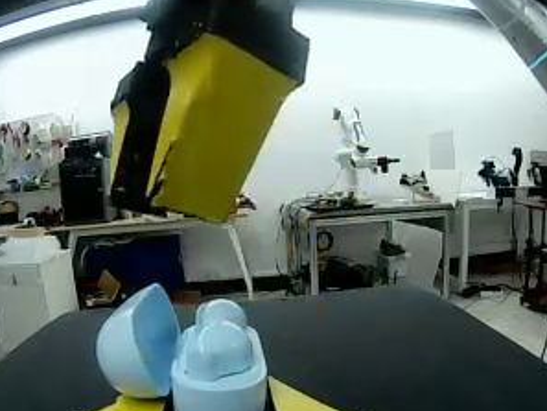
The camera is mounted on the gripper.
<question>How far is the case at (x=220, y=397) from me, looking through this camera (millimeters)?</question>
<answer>78</answer>
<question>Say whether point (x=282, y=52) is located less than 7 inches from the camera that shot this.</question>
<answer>Yep</answer>
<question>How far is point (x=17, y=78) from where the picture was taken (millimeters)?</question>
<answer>2938</answer>
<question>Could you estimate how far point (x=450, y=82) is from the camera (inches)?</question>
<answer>124.3</answer>
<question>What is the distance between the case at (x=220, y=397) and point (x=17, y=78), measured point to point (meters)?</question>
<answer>3.916</answer>
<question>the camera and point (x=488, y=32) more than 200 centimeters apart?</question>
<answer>Yep</answer>
